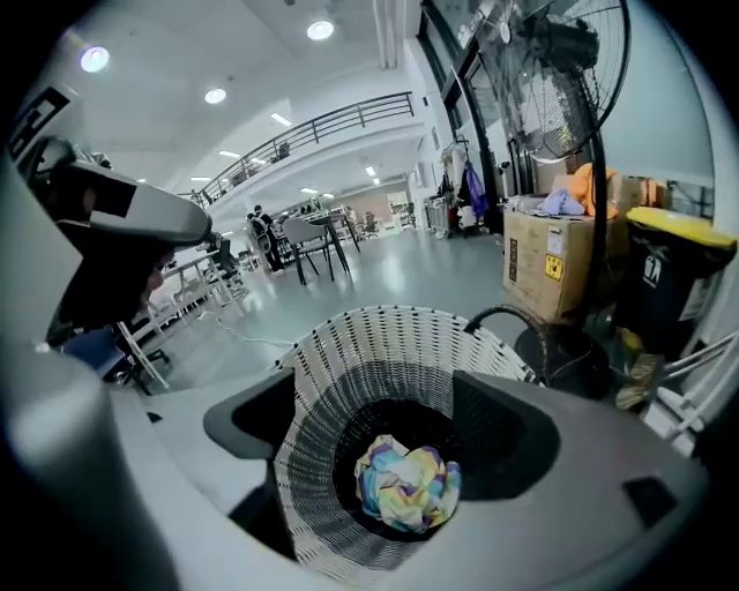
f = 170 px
1. Work out how far the basket at pixel x=380, y=336 is from the camera's viewpoint. Reply in plain English.
Roughly 0.38 metres from the viewpoint.
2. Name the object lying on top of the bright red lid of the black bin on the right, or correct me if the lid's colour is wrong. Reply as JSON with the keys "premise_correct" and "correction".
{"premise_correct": false, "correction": "The lid of the black bin on the right is yellow, not red."}
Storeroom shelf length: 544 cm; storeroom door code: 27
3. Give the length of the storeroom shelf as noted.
544 cm
4. I'm wondering how far the surface at x=329, y=133 is from the basket at pixel x=380, y=336. Reply in plain English.
Best guess: 5.55 metres.
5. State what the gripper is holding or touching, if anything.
Nothing that can be seen; jaws open
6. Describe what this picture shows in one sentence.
A fisheye view from a gripper looks down into a pale woven basket with a crumpled multicoloured item inside, in a large bright indoor space with tables, chairs, a cardboard box and a big fan.
